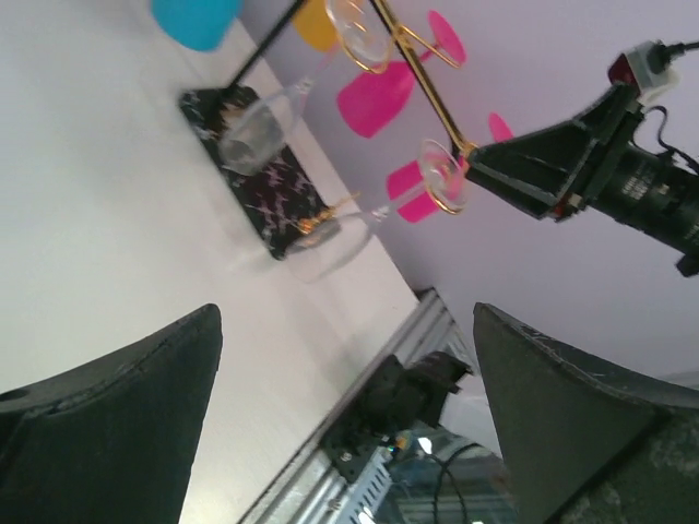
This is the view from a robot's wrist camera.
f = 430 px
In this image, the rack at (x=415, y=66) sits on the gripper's right.
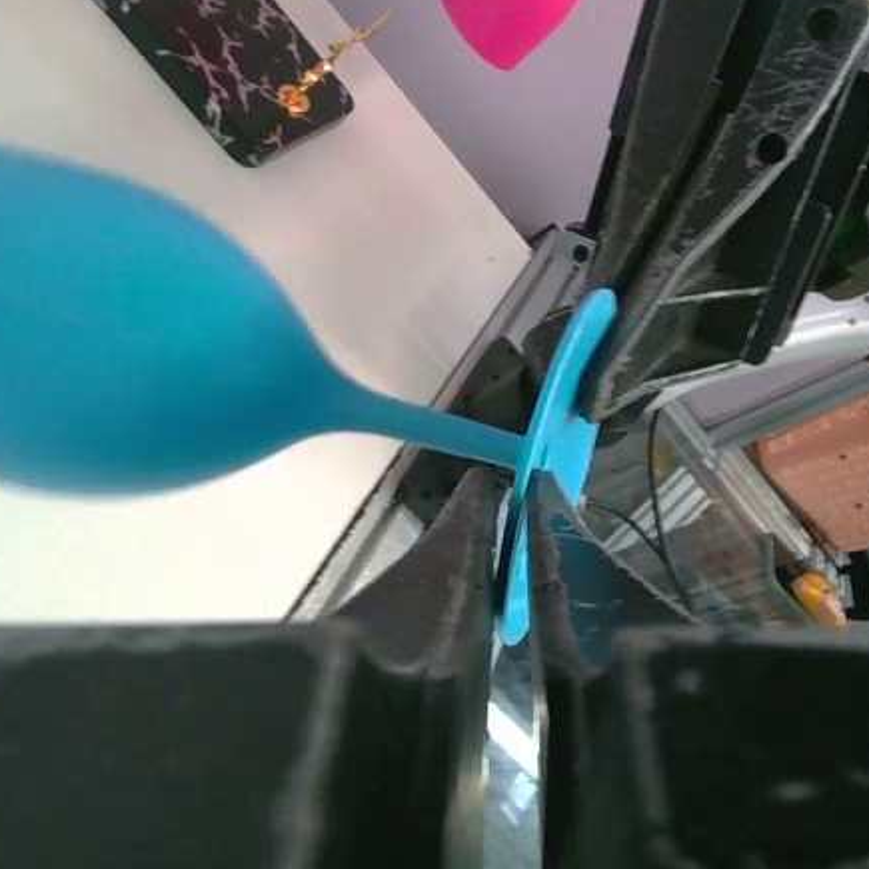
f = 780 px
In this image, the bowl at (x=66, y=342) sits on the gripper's left.
